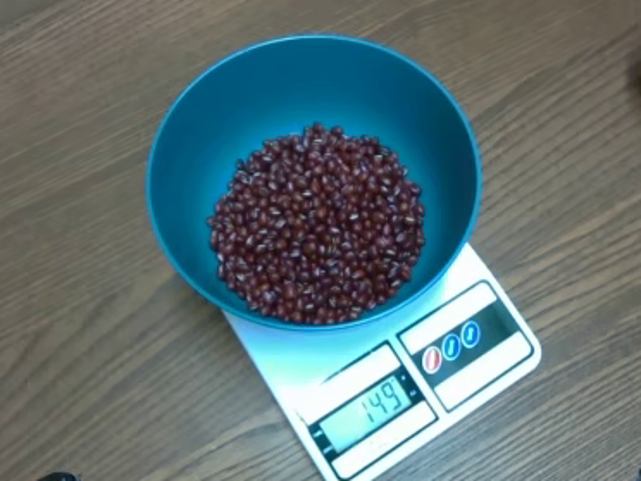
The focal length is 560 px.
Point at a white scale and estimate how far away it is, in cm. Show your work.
Position in the image: (376, 383)
Edge pixels: (283, 408), (492, 274)
Apparent size = √((492 - 283)² + (408 - 274)²) = 248 px
Real size ≈ 15.2 cm
Distance from the camera = focal length · real size / apparent size = 560 · 15.2 / 248 = 34.3 cm
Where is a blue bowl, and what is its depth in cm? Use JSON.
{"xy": [295, 81], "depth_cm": 32.8}
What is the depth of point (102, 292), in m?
0.368
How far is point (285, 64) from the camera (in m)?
0.317
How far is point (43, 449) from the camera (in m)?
0.335
